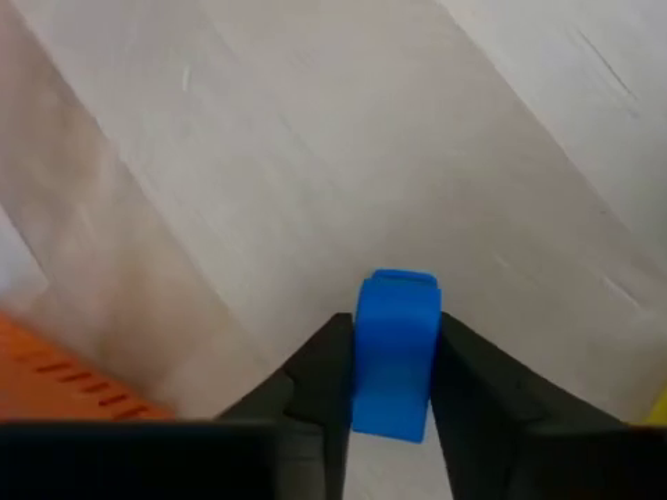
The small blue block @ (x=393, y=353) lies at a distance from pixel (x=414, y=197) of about 0.042 m.
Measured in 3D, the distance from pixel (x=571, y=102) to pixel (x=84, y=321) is 0.155 m.
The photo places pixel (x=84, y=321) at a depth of 0.149 m.
